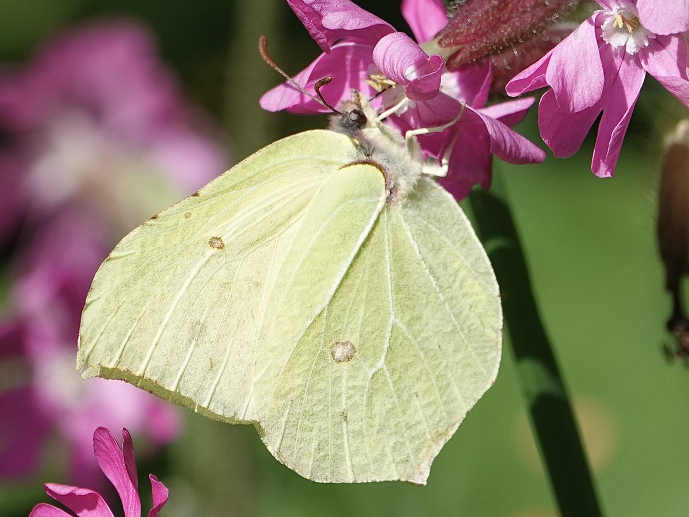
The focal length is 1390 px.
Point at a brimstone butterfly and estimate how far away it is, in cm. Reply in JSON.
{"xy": [308, 303], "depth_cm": 12.4}
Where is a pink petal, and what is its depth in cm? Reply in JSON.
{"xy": [616, 117], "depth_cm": 10.9}
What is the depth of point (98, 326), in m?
0.117
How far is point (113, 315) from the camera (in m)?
0.117
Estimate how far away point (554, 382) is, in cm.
10.9
